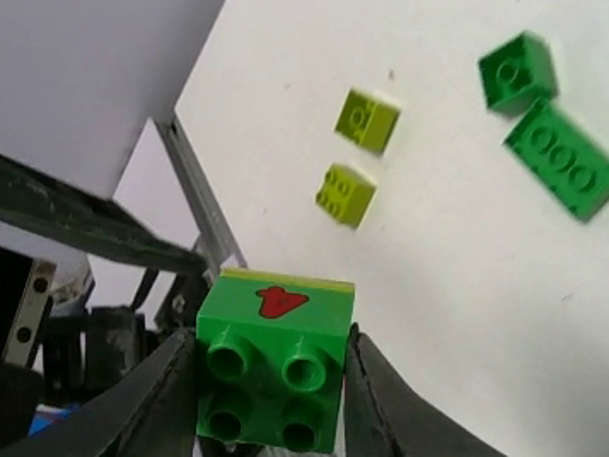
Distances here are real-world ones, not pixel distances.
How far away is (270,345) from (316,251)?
14.73 inches

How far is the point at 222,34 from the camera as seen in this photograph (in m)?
0.660

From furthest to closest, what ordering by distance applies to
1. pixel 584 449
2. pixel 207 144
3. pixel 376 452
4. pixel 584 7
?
pixel 207 144
pixel 584 7
pixel 584 449
pixel 376 452

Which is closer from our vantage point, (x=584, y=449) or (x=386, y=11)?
(x=584, y=449)

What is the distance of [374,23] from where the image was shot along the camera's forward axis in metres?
0.484

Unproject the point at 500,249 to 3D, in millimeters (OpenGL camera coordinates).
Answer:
(111, -12, -377)

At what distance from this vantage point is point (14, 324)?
0.253 meters

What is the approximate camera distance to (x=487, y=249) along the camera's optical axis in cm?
38.4

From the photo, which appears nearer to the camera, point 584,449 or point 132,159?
point 584,449

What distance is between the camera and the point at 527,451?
348 millimetres

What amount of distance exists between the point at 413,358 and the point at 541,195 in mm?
130

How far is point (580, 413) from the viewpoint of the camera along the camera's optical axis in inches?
12.90

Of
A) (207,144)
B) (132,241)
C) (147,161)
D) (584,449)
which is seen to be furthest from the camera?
(147,161)

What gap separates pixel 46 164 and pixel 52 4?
190mm

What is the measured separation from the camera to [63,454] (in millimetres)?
78

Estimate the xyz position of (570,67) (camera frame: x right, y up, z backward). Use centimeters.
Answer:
(14.0, 8.5, -35.7)

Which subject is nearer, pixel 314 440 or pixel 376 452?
pixel 376 452

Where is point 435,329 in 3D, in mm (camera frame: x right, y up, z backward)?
(81, -62, -407)

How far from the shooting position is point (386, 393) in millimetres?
104

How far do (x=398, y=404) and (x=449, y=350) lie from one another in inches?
12.25

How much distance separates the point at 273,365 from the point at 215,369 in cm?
1.2

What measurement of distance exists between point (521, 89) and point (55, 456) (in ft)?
1.099

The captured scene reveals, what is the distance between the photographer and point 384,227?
1.484 feet
